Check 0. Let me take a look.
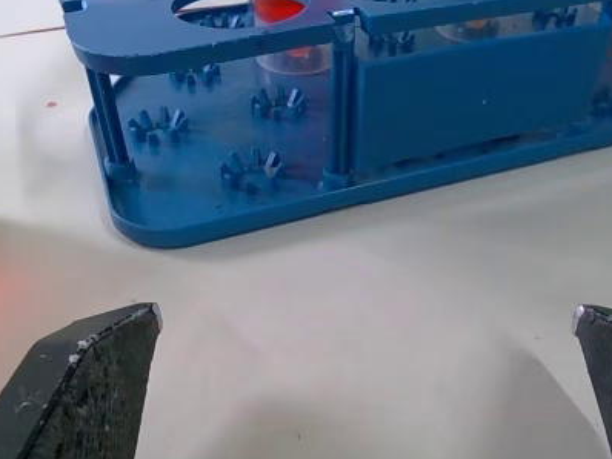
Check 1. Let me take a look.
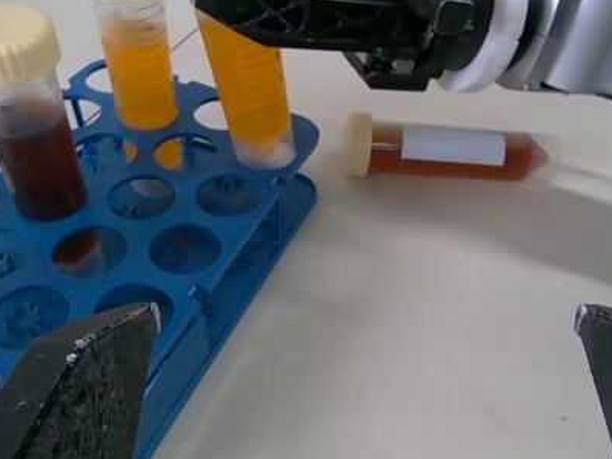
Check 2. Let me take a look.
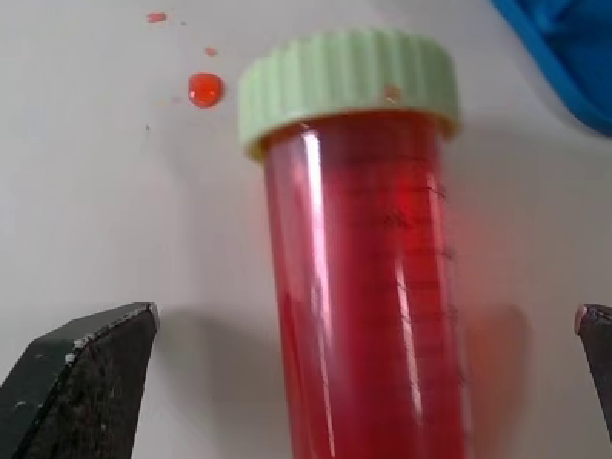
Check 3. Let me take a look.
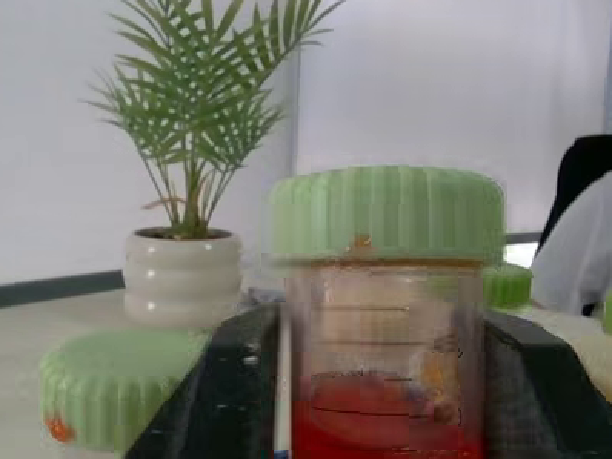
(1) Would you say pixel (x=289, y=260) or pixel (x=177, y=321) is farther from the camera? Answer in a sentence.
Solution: Pixel (x=177, y=321), it's more distant.
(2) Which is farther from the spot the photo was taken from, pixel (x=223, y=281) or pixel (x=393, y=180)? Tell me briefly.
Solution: Looks like pixel (x=223, y=281).
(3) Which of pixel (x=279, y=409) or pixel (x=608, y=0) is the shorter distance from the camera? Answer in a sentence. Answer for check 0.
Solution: Pixel (x=279, y=409) is closest.
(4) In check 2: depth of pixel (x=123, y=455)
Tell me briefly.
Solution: Estimated at 0.082 m.
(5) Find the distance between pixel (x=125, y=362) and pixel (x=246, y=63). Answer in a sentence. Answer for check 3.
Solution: It's about 0.395 m.
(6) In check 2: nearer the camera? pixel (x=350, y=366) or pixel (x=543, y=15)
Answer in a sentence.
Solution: Pixel (x=350, y=366) is closer.
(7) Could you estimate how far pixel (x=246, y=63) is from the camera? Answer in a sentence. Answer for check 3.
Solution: Pixel (x=246, y=63) sits about 0.477 m away.
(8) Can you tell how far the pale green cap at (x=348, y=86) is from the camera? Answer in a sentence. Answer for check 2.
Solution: It's 0.089 m away.
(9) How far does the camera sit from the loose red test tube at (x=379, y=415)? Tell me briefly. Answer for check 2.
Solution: Roughly 0.085 m from the viewpoint.
